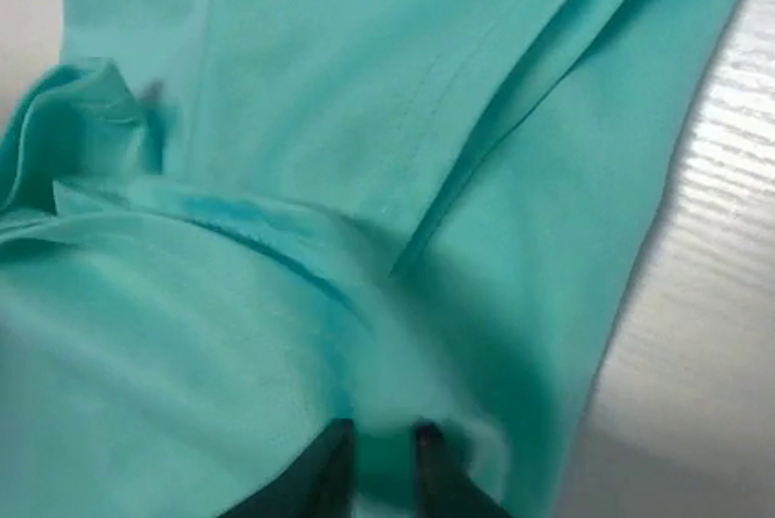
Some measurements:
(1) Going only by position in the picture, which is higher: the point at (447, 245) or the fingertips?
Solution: In the picture, the point at (447, 245) appears higher than the fingertips.
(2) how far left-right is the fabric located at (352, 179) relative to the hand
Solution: For the fabric: 0.4 inches to the left.
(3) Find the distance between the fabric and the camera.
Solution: 7.2 inches or so.
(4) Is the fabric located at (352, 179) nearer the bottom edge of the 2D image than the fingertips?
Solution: No.
